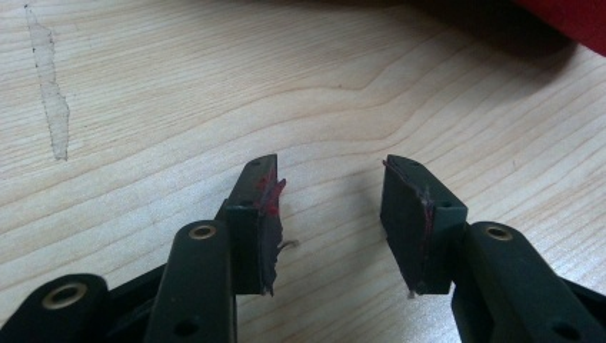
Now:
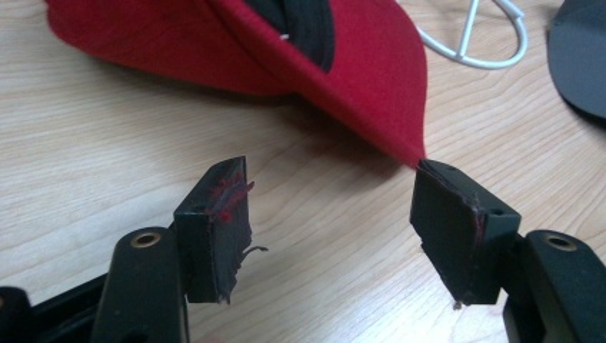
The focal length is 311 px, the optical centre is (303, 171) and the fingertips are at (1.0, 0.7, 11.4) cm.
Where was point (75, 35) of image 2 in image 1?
out of view
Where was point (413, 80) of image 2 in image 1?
out of view
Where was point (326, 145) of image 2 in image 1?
[456, 46]
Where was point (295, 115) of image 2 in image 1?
[411, 15]
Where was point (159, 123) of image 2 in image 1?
[252, 33]
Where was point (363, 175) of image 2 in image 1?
[510, 80]
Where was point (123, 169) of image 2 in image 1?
[218, 81]
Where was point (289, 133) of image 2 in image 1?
[406, 36]
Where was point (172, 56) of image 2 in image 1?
out of view
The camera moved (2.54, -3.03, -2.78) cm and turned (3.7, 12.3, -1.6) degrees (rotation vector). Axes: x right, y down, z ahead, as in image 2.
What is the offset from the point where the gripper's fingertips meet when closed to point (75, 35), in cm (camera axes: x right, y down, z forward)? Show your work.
Match in image 1: out of view, so can't triangulate
Estimated depth ≈ 15.7 cm
Right of the camera ≈ -11.6 cm
Down from the camera ≈ -7.0 cm
From the fingertips = (right, down, depth) − fingertips = (-11.6, -7.0, 15.7) − (1.0, 0.7, 11.4) = (-12.6, -7.7, 4.3) cm
Would closing now pinch that exact spot? no
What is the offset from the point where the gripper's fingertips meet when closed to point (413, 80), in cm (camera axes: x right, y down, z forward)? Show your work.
Match in image 1: out of view, so can't triangulate
Estimated depth ≈ 21.1 cm
Right of the camera = (x − centre x) × depth / focal length = (413 − 303) × 21.1 / 311 = 7.5 cm
Down from the camera = (y − centre y) × depth / focal length = (80 − 171) × 21.1 / 311 = -6.2 cm
From the fingertips = (right, down, depth) − fingertips = (7.5, -6.2, 21.1) − (1.0, 0.7, 11.4) = (6.5, -6.9, 9.7) cm
Would closing now pinch that exact spot? no
